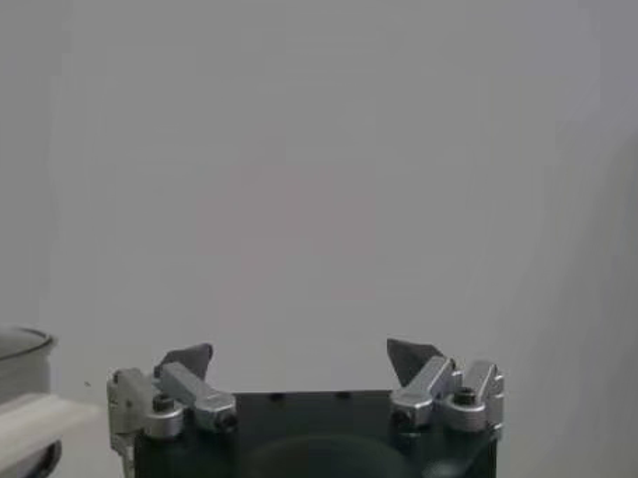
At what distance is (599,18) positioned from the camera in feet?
1.705

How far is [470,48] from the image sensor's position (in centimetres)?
52.0

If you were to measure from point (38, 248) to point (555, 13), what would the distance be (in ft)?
2.135

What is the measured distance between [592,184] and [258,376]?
424 millimetres

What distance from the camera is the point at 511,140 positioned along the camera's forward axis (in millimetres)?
518

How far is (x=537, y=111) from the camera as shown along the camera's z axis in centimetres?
51.9

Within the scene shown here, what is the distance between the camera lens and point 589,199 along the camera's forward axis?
0.517m

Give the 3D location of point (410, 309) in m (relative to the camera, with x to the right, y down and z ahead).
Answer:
(0.100, 0.078, 0.519)

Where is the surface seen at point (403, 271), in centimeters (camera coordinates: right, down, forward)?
(9.2, 3.6, 51.9)

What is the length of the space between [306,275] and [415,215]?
5.45 inches

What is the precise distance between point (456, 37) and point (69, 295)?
21.16 inches

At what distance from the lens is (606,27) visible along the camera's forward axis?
20.46 inches

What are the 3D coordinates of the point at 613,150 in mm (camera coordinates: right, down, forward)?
(316, -95, 518)

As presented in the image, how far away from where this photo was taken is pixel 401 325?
1.701ft

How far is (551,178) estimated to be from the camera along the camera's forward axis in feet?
1.698

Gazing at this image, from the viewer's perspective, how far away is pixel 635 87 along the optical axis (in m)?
0.519

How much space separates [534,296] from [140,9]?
554 millimetres

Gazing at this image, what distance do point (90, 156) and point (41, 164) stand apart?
0.212ft
